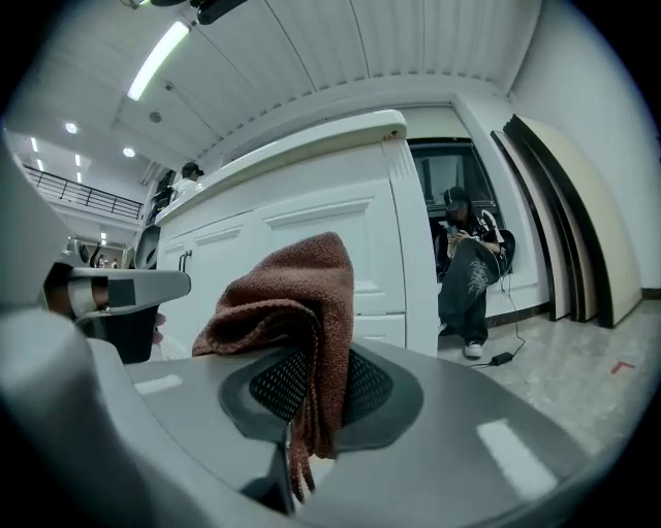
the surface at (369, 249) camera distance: 24.9 cm
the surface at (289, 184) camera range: 30.7 cm
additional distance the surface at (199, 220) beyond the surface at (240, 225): 6.2 cm
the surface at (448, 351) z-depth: 71.7 cm
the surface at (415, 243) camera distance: 22.6 cm
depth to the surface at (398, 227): 23.7 cm
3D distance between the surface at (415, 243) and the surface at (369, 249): 7.4 cm
